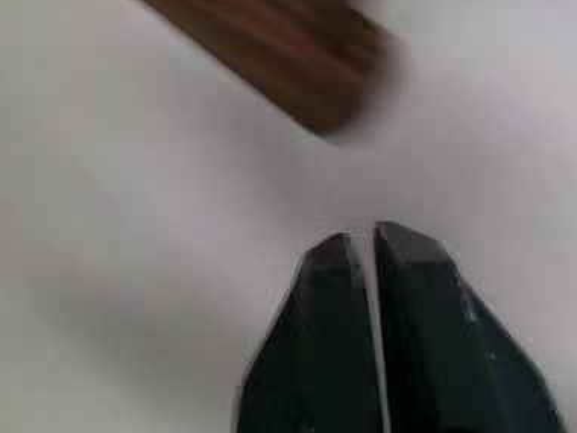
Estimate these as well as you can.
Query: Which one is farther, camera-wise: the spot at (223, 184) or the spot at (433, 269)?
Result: The spot at (223, 184)
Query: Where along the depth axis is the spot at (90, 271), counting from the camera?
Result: ~14 centimeters
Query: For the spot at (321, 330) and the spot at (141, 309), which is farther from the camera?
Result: The spot at (141, 309)
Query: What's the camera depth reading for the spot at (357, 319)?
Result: ~7 centimeters
